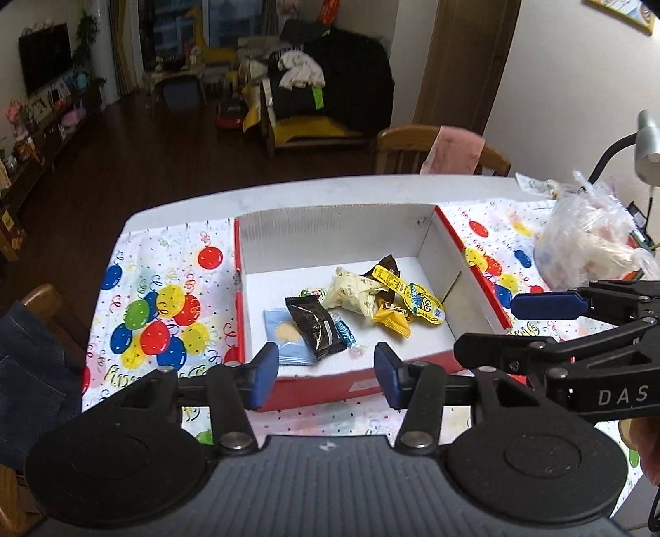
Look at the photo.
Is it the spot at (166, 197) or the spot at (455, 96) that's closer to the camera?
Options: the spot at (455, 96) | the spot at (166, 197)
the spot at (166, 197)
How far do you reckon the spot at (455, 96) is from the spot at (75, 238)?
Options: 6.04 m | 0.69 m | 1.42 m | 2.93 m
2.93 m
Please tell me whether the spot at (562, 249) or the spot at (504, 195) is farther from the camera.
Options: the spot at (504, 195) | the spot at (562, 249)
the spot at (504, 195)
